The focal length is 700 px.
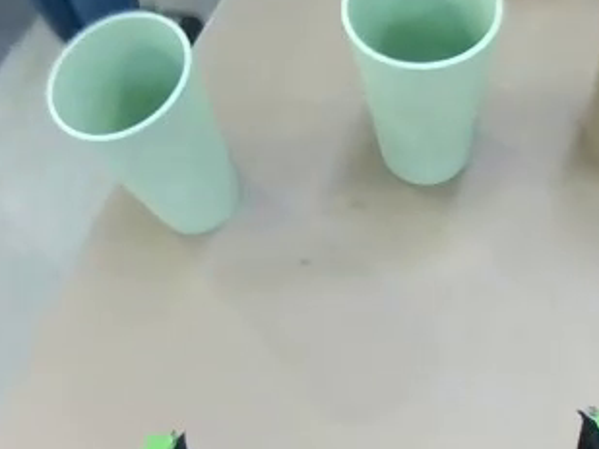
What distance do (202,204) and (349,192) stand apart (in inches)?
4.30

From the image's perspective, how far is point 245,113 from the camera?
0.557 meters

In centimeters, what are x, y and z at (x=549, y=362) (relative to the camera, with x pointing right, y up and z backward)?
(16.5, -9.1, -43.7)

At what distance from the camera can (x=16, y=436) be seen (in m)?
0.478

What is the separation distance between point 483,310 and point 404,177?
11.2 cm

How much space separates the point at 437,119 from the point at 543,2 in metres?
0.229

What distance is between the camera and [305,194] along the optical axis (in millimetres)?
518

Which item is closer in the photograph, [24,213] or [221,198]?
[221,198]

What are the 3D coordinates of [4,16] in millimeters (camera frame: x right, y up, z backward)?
(-917, 647, -1990)

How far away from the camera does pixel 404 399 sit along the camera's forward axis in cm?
44.6

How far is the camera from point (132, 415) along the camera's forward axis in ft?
1.546

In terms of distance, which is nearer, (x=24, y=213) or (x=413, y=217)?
(x=413, y=217)

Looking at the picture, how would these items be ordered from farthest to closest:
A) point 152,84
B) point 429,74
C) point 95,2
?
point 95,2 > point 152,84 > point 429,74

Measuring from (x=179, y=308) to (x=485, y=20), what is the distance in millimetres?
287

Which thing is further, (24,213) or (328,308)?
(24,213)

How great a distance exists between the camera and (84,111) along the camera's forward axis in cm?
41.8

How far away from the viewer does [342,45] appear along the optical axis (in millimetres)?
567

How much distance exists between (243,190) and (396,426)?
209mm

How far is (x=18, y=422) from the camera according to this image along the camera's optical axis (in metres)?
0.481

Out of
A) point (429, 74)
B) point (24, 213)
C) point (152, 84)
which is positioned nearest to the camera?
point (429, 74)

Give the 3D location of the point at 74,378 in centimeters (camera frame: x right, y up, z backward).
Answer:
(-16.5, -11.3, -49.0)

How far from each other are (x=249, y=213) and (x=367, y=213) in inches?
3.45

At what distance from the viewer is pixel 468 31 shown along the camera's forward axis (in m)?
0.428
